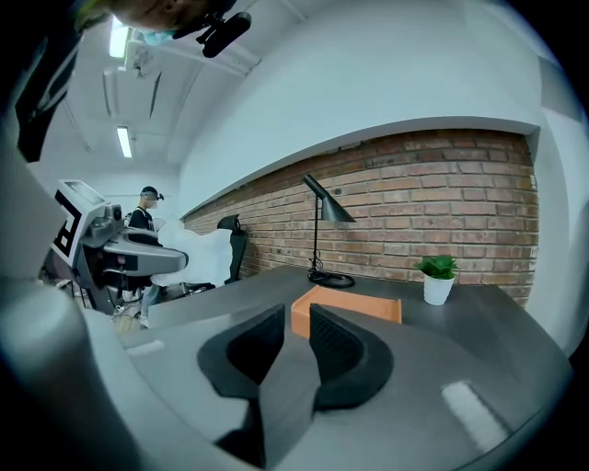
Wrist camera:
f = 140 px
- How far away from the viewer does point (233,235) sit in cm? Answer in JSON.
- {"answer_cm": 117.8}
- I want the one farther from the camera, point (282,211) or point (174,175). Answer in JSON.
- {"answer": "point (174,175)"}
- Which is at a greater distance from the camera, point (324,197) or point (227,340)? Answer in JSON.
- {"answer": "point (324,197)"}
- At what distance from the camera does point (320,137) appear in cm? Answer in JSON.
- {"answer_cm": 60.1}
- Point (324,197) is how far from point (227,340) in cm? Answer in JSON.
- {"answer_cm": 60.9}
